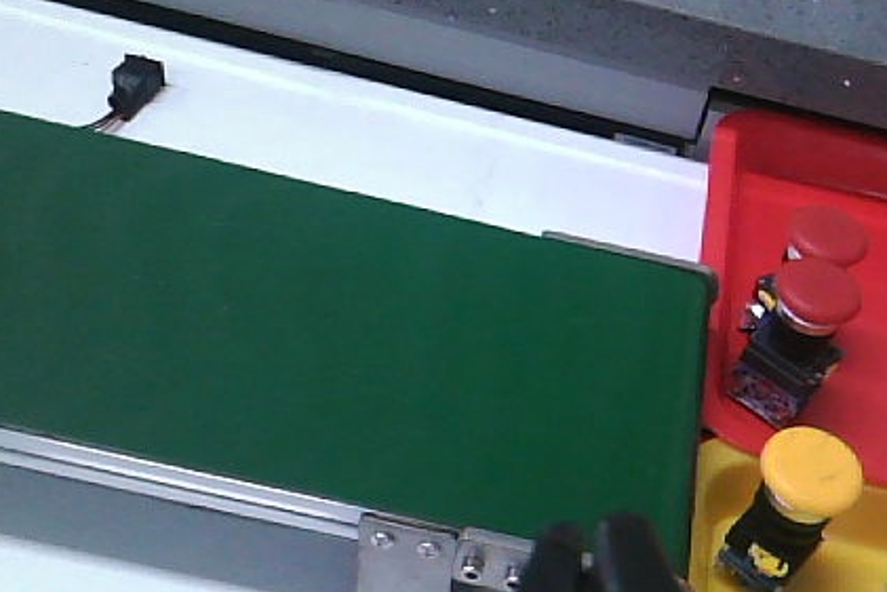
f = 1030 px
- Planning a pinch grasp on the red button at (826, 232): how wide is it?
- 0.035 metres
